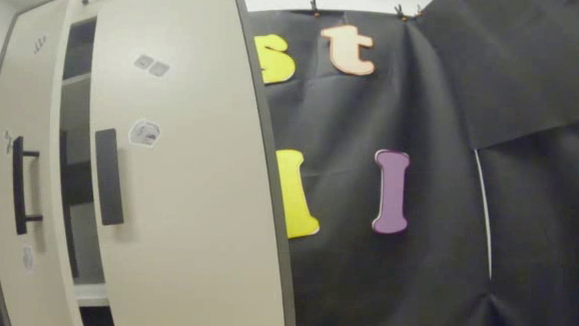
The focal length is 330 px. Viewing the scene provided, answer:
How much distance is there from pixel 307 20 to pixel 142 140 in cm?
103.7

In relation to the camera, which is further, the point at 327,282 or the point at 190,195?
the point at 327,282

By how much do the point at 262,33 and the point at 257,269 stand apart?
1.04m

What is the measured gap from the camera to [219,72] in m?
0.47

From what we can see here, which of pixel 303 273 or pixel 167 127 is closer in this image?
pixel 167 127

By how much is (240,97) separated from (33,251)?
1.297ft

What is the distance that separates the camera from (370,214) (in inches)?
37.76

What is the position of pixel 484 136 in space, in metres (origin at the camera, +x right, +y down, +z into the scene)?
(0.671, -0.143, 0.963)

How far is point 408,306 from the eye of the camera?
3.026 feet

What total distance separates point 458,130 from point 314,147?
53.8cm

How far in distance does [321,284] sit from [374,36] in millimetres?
1049

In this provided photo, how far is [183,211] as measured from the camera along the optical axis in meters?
0.41

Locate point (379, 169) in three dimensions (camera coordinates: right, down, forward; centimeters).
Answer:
(28.3, 1.1, 99.1)

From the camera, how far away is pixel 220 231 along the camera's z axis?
16.24 inches

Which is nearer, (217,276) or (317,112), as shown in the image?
(217,276)

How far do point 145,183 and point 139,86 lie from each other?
0.556 ft

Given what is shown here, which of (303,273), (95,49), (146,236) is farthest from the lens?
(303,273)

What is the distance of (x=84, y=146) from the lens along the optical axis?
0.69m

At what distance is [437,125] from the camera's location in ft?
3.42

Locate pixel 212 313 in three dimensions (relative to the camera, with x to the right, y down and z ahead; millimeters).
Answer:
(-101, 232, 385)

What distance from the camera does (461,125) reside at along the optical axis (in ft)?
3.41

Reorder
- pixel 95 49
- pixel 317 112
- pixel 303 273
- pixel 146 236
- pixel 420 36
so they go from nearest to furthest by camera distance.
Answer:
pixel 146 236 → pixel 95 49 → pixel 303 273 → pixel 317 112 → pixel 420 36

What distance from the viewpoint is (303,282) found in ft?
2.94
